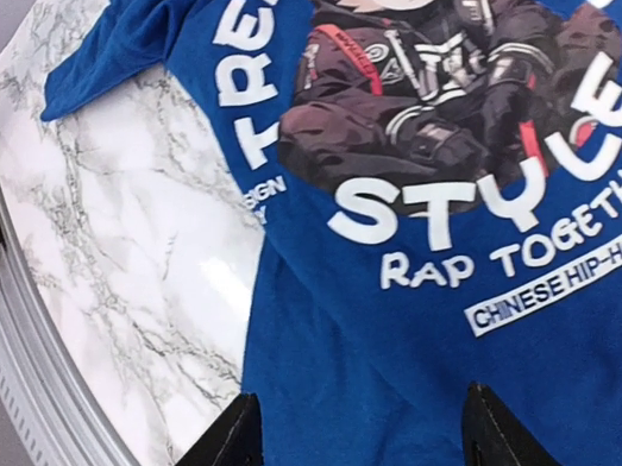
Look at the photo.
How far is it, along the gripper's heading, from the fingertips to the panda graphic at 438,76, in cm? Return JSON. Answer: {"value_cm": 12.8}
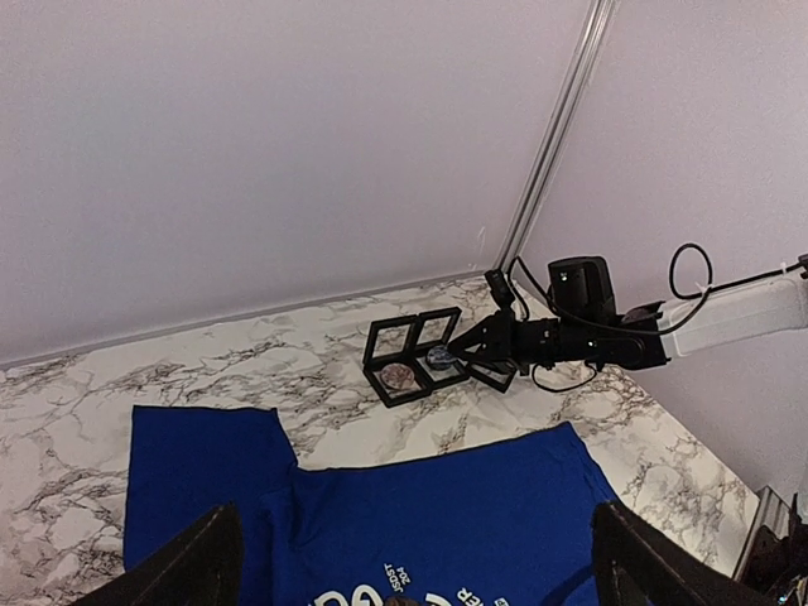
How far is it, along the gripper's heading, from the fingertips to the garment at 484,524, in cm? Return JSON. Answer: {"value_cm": 21.6}
